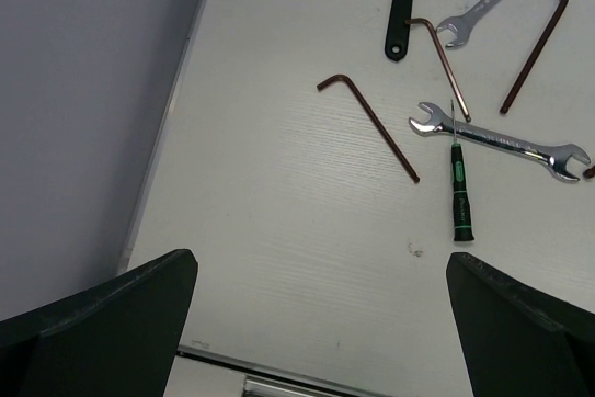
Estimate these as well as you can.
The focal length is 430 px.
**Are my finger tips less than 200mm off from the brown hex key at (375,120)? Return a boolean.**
false

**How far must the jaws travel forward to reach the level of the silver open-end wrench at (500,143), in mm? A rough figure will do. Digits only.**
246

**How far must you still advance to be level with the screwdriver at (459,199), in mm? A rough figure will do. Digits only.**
192

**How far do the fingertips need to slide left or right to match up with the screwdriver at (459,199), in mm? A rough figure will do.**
124 to the right

